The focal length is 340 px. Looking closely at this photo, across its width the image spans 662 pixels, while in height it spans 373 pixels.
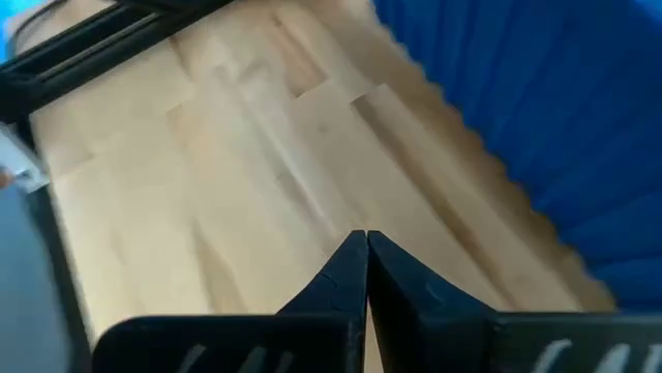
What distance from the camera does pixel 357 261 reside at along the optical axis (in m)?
0.081

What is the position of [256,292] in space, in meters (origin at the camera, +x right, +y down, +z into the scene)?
(-0.071, 0.092, 0.297)

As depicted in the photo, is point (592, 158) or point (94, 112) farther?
point (94, 112)

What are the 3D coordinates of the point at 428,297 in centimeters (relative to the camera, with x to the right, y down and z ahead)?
(1.7, 2.1, 6.3)

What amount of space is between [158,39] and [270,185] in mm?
260

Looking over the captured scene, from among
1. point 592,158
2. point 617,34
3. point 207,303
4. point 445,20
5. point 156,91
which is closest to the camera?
point 617,34

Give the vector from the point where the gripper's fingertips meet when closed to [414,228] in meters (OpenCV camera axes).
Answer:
(0.058, 0.017, 0.187)

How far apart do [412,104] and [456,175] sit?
0.285ft

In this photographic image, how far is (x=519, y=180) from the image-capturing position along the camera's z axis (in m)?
0.285

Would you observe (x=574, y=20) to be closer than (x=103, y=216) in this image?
Yes

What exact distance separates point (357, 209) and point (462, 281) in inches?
4.24

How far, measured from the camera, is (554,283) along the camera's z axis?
0.873 ft

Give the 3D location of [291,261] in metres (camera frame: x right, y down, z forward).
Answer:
(-0.040, 0.066, 0.302)

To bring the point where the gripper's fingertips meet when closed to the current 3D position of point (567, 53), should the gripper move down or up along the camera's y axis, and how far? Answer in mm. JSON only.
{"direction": "up", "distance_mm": 86}

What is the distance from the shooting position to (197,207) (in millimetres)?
334

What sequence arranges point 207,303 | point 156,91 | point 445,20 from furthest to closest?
point 156,91 > point 207,303 > point 445,20

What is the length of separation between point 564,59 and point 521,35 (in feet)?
0.101

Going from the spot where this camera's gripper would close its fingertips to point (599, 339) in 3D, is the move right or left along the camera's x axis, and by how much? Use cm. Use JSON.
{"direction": "right", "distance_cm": 1.8}

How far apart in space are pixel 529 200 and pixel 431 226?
8.7 cm

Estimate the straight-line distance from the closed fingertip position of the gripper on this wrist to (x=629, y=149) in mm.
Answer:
148

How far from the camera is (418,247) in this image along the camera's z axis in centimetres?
29.0

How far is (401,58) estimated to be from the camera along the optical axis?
361mm

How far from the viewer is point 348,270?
2.99 inches

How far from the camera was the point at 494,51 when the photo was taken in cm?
22.0

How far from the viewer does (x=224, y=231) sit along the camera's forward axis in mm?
321

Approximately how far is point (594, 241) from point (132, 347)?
0.285m

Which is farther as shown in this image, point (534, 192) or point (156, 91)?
point (156, 91)
